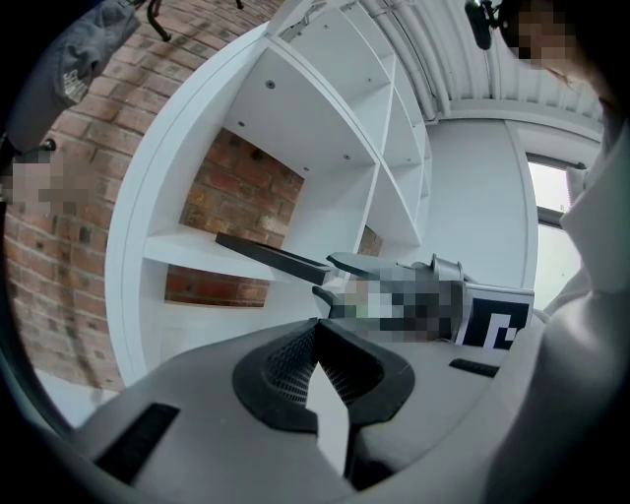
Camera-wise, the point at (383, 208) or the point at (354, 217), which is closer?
the point at (354, 217)
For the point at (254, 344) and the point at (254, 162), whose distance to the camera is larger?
the point at (254, 162)
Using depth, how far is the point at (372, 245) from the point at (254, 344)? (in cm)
103.7 centimetres
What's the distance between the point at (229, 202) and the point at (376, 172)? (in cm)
38.9 centimetres
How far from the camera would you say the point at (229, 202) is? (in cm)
38.4 centimetres
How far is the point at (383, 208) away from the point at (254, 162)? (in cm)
46.1 centimetres
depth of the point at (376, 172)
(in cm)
27.5 centimetres
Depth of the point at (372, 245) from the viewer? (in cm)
100.9 centimetres
